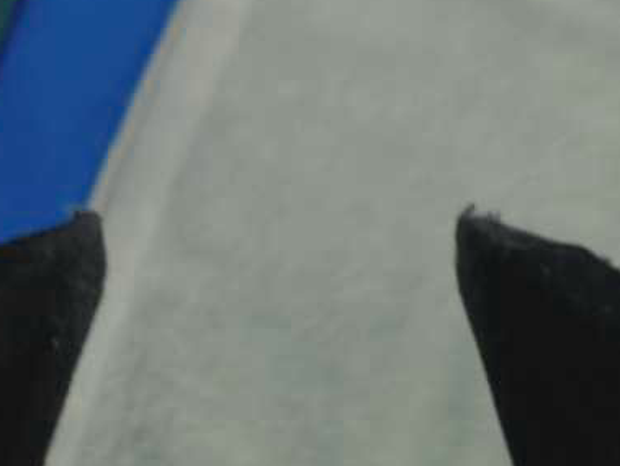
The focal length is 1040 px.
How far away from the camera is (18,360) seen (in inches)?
5.44

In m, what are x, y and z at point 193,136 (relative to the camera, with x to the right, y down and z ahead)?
(-0.031, -0.025, 0.273)

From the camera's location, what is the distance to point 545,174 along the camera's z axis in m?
0.25

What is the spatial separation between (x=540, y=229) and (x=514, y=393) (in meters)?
0.12

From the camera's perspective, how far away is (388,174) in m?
0.26

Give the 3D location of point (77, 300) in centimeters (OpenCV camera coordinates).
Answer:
(-3.4, 1.0, 15.1)

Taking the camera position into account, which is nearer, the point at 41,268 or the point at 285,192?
the point at 41,268

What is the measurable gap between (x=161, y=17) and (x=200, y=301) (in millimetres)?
77

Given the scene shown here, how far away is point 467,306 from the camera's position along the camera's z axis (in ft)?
0.53

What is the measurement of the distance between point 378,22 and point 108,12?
7.4cm

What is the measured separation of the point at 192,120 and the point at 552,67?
9.3 cm

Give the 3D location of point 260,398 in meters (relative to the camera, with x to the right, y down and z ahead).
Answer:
(-0.012, 0.042, 0.265)

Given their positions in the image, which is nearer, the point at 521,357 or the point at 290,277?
the point at 521,357

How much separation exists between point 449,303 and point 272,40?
3.22 inches

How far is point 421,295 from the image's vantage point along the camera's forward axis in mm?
259

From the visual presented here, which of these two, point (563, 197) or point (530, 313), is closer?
point (530, 313)

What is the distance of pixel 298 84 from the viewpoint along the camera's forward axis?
26.8cm

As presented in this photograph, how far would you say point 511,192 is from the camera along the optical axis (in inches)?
10.07

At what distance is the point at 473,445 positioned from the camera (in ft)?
0.84

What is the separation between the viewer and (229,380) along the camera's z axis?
267mm

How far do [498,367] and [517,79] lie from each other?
127mm
